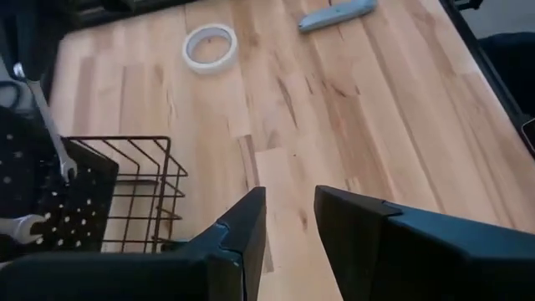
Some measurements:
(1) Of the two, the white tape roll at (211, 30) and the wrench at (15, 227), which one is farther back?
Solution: The white tape roll
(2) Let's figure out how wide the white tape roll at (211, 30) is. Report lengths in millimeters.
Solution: 98 mm
